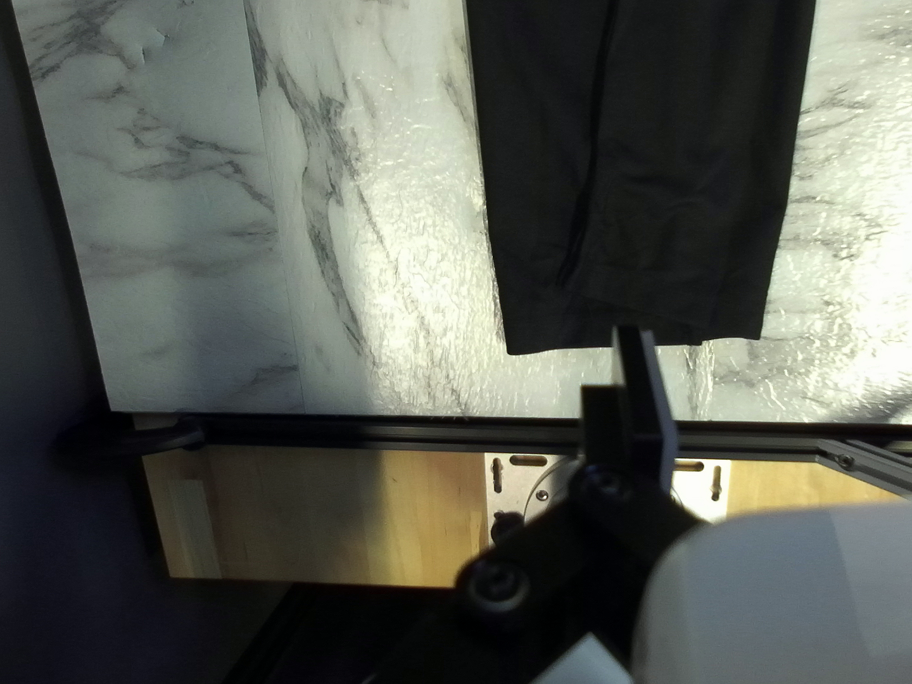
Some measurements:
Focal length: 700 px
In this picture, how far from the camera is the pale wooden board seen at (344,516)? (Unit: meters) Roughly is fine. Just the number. 0.57
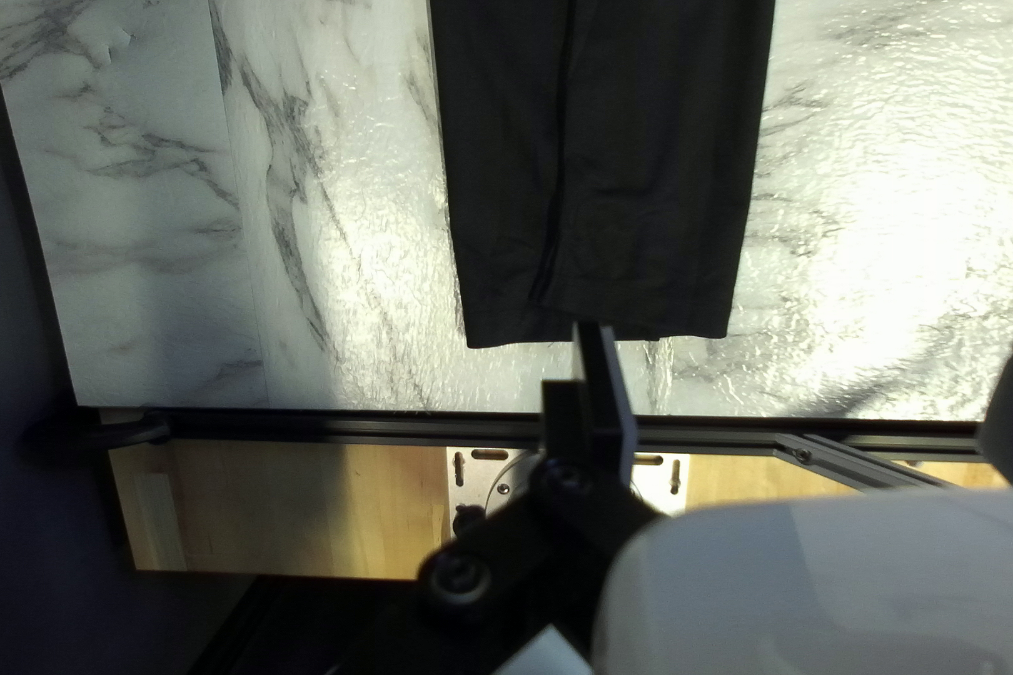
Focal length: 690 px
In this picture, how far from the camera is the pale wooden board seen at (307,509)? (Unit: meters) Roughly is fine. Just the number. 0.57
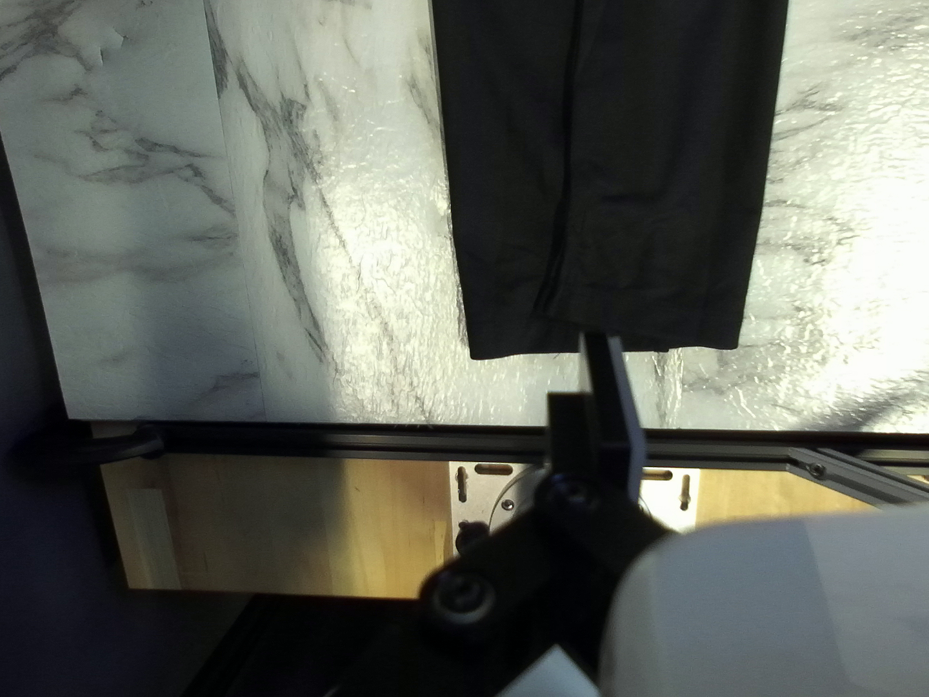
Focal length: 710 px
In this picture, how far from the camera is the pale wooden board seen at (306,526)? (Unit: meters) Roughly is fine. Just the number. 0.57
